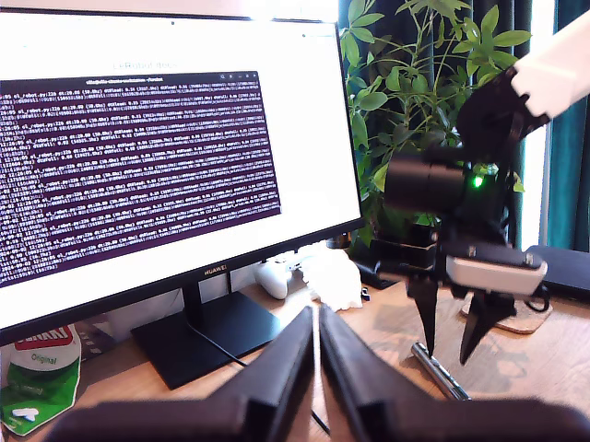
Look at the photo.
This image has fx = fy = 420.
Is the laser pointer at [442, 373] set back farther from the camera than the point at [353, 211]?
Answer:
no
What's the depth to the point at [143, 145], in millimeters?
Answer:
I'd say 484 mm.
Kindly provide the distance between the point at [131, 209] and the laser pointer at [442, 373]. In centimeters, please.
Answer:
About 40.1 cm apart.
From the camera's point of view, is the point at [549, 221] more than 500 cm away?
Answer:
no
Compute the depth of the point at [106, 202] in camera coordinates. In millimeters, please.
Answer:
467 mm.
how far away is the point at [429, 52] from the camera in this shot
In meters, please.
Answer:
The camera is 0.843 m from the point at [429, 52].
